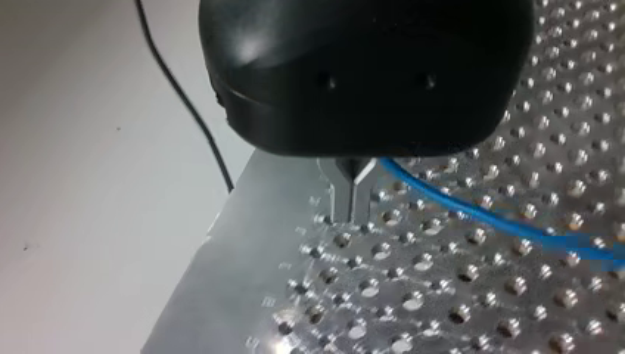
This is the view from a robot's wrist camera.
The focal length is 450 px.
[INFO] the point at x=420, y=235 range from camera: 220 mm.
[INFO] point-to-point distance the point at x=420, y=235–the point at x=571, y=64: 147 mm.
[INFO] depth of the point at x=294, y=217: 239 mm.
[INFO] the point at x=546, y=199 depth value: 219 mm.
[INFO] direct distance the point at x=425, y=214–the point at x=546, y=199: 58 mm.
[INFO] estimated depth of the point at x=425, y=214: 226 mm.
